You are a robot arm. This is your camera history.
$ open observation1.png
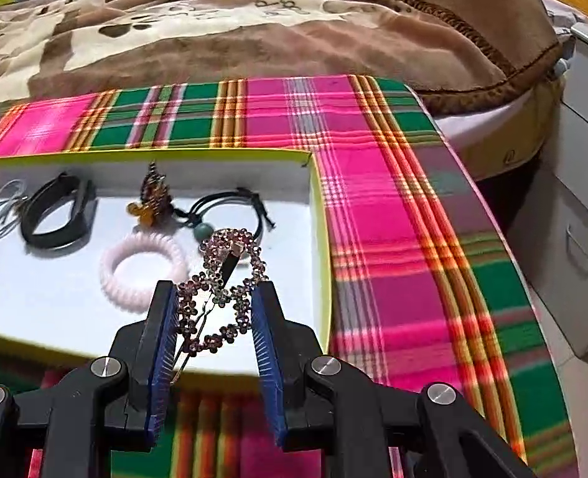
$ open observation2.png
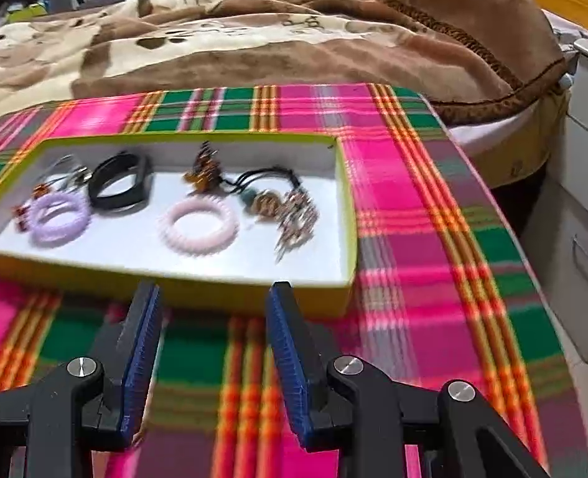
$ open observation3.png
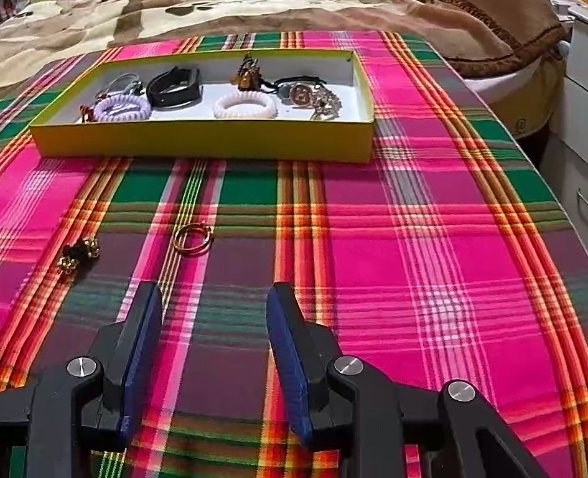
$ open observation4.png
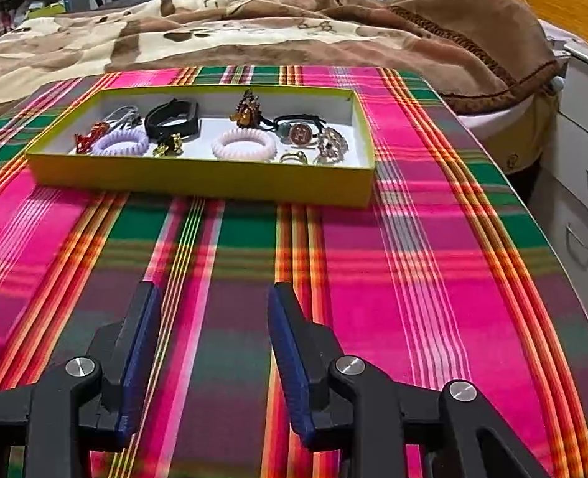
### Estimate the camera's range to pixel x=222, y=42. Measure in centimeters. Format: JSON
{"value_cm": 79.2}

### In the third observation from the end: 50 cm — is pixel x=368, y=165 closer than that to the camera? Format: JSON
{"value": true}

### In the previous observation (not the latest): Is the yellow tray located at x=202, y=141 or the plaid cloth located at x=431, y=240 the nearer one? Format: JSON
{"value": "plaid cloth"}

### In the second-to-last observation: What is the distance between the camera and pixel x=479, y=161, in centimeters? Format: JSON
{"value_cm": 27.1}

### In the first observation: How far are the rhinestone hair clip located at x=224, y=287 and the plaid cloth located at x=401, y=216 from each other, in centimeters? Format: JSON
{"value_cm": 16.1}

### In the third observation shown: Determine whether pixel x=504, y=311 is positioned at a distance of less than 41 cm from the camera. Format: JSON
{"value": true}

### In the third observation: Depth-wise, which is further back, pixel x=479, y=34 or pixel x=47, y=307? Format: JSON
{"value": "pixel x=479, y=34"}

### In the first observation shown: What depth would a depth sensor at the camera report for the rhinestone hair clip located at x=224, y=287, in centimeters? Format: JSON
{"value_cm": 13.8}

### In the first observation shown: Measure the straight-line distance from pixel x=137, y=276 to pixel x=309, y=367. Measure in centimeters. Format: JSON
{"value_cm": 16.2}

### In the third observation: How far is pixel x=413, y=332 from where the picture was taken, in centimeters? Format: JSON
{"value_cm": 17.5}

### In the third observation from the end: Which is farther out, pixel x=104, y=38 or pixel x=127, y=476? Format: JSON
{"value": "pixel x=104, y=38"}

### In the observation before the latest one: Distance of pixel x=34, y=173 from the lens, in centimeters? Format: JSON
{"value_cm": 26.2}

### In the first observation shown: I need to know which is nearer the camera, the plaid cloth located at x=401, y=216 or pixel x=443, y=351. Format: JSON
{"value": "pixel x=443, y=351"}

